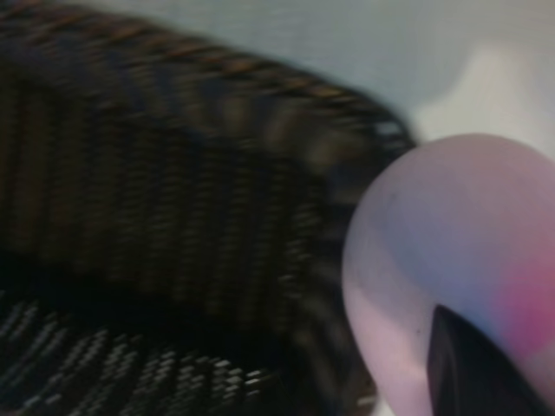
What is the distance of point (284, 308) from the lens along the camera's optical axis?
0.230 meters

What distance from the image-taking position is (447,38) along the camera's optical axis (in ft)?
0.708

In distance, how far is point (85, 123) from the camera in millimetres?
223

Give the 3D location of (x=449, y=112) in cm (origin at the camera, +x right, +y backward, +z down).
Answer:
(8.3, -22.0, -4.2)

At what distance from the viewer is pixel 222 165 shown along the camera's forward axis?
0.224 meters

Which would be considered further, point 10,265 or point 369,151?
point 10,265

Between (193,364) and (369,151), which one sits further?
(193,364)

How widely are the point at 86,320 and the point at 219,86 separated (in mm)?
148

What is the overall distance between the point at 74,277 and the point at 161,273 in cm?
4.6

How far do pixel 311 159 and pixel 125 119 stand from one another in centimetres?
9.4

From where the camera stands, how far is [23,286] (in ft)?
0.767

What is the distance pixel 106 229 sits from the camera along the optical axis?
0.755ft

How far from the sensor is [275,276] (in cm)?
22.9

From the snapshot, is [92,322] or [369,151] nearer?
[369,151]

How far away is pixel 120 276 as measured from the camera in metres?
0.232

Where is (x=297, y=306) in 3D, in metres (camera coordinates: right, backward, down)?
(0.009, -0.228, 0.056)

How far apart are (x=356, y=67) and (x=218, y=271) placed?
124mm

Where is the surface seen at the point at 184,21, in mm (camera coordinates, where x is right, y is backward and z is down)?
(-47, -221, -88)

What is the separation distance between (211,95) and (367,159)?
0.215 ft

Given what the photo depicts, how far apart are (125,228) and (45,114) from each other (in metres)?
0.068

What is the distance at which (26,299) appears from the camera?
23.4 centimetres
